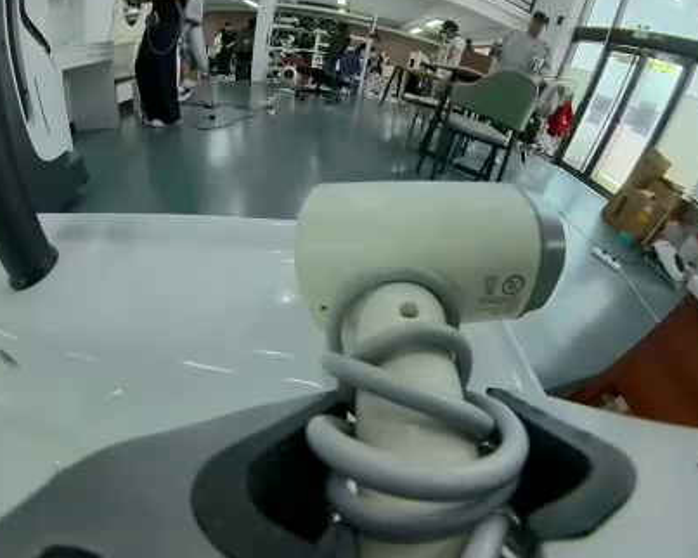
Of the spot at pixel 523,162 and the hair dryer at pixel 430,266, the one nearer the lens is the hair dryer at pixel 430,266.
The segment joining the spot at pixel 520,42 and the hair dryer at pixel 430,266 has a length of 2.88 meters.
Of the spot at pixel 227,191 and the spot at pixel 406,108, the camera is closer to the spot at pixel 227,191.
